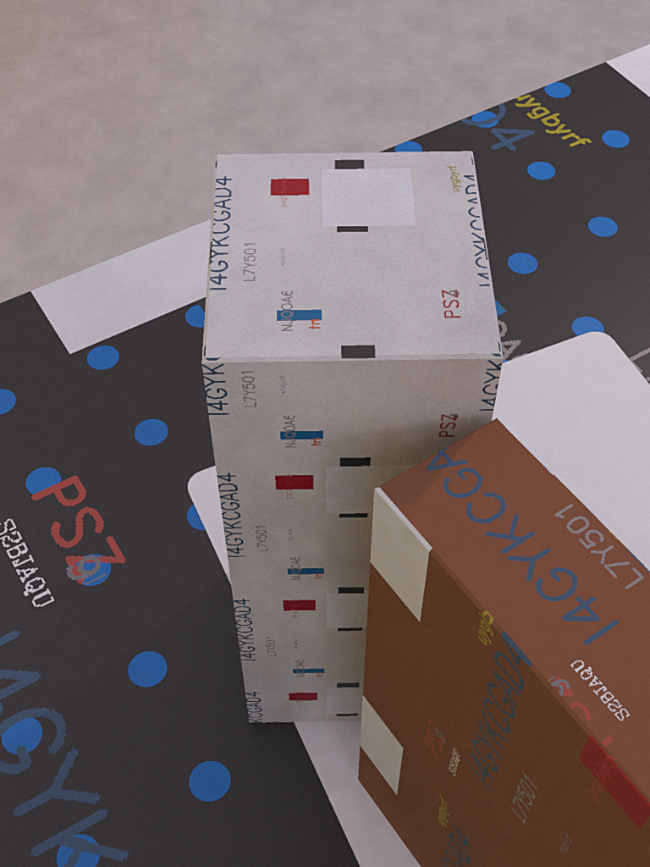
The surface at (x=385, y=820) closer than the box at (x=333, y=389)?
No
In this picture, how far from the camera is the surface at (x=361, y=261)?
277 mm
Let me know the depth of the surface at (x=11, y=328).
533 mm
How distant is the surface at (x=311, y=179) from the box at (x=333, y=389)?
62 mm
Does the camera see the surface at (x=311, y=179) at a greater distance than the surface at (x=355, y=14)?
No
